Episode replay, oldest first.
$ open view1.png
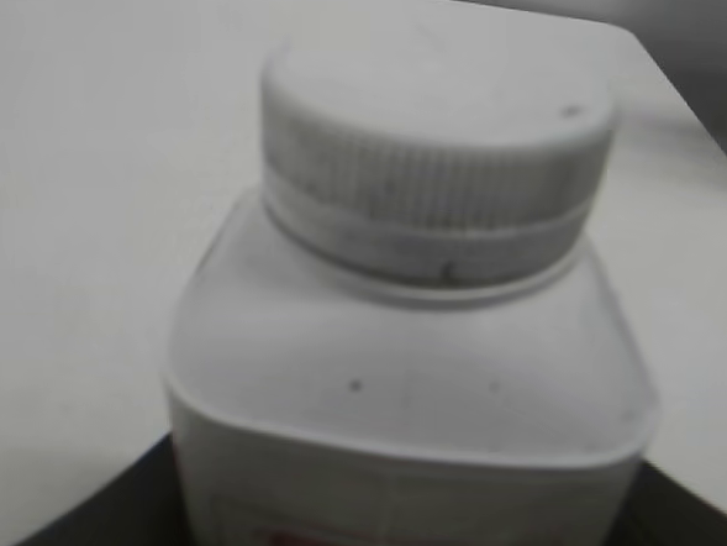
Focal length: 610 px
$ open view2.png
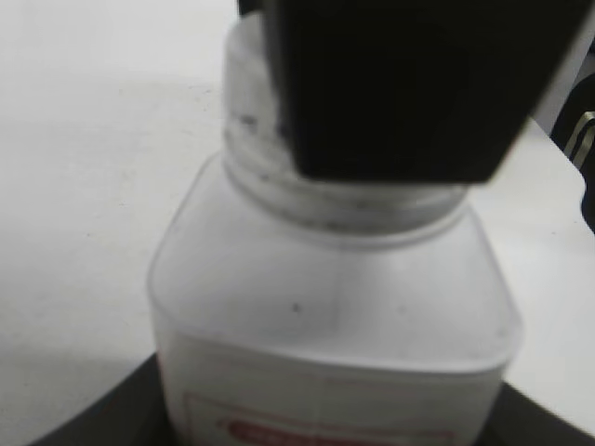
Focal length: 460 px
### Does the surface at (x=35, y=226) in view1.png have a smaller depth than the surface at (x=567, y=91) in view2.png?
Yes

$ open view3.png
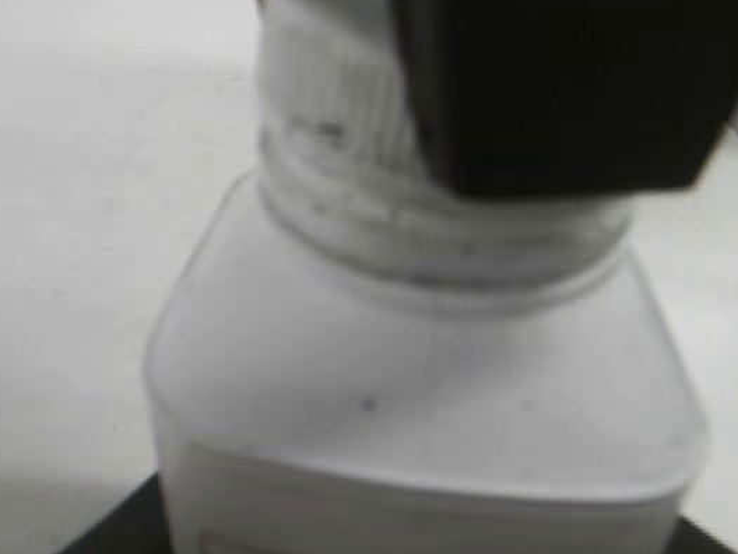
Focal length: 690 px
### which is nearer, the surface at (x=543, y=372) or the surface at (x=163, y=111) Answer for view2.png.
The surface at (x=543, y=372)

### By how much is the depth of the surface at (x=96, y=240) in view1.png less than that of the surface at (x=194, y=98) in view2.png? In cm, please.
8.6 cm

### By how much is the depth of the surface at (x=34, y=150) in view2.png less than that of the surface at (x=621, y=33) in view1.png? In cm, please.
33.3 cm

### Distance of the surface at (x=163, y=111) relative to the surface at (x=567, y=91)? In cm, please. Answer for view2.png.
Approximately 65.8 cm

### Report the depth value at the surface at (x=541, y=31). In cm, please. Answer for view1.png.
Approximately 56.4 cm

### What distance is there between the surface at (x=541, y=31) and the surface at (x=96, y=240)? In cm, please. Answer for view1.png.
Approximately 46.6 cm

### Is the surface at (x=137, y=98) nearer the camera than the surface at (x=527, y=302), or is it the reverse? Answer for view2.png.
The surface at (x=527, y=302)

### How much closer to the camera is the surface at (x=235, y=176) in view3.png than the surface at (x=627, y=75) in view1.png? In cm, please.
22.3 cm

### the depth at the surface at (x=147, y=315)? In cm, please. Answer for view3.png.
Approximately 20.8 cm

